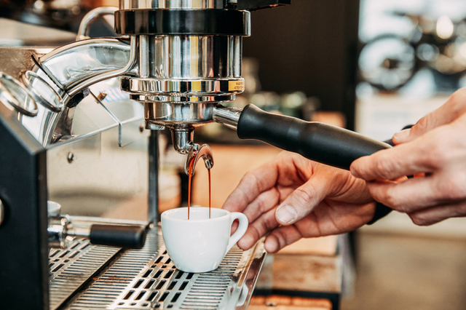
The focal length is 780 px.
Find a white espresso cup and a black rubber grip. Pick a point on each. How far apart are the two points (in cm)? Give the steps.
White espresso cup: at (200, 236), depth ~ 64.5 cm
Black rubber grip: at (306, 137), depth ~ 60.5 cm
Difference in the image plane ~ 11.6 cm
Depth difference = 64.5 - 60.5 = 4.0 cm
Distance = sqrt(difference in the image plane**2 + depth difference**2) = sqrt(11.6**2 + 4.0**2) = 12.3 cm
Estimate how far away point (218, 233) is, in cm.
65.5
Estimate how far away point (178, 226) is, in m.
0.644
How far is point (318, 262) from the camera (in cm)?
89.6
